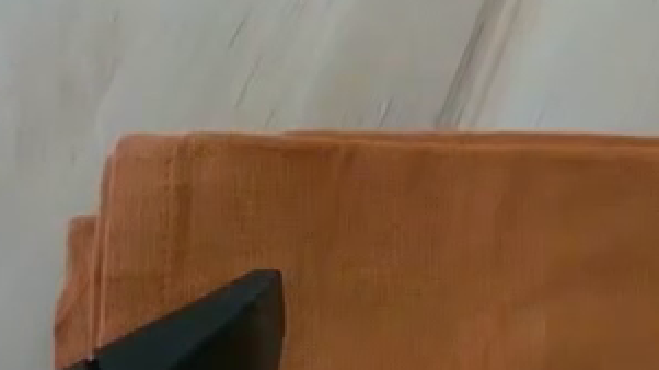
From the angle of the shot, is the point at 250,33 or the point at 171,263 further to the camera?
the point at 250,33

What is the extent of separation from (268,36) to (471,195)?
0.208 ft

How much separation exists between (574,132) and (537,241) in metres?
0.031

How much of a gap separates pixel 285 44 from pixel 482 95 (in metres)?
0.049

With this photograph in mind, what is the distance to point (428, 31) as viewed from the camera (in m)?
0.173

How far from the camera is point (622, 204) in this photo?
153mm

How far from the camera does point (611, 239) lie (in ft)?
0.504

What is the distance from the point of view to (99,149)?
17.6cm

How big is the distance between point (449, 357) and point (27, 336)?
95mm

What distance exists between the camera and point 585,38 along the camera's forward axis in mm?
169

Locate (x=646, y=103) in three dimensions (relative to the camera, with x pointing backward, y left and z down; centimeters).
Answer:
(-16.6, -7.9, -2.0)

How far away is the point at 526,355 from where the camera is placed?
154 millimetres

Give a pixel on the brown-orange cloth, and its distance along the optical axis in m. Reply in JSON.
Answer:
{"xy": [572, 281], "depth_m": 0.154}

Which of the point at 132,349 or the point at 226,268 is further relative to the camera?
the point at 226,268

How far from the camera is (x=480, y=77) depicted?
0.171 meters

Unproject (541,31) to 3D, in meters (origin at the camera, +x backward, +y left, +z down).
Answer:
(-0.171, -0.053, -0.038)

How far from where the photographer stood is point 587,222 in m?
0.154
